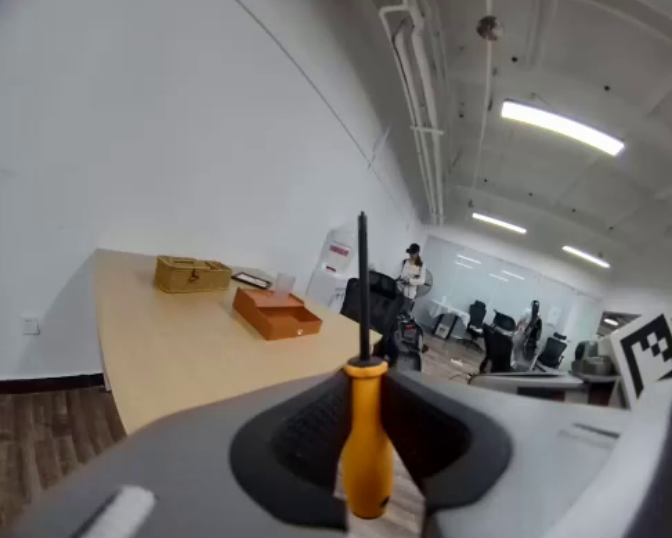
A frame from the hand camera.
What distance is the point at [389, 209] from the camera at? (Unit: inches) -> 122.7 inches
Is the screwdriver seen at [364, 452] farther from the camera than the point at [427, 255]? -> no
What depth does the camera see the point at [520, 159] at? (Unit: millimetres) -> 2575 millimetres
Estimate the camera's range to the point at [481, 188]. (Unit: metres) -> 3.779 metres
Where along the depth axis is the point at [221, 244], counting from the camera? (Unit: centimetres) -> 119.1 centimetres
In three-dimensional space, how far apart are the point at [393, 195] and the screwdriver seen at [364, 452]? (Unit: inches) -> 130.9 inches
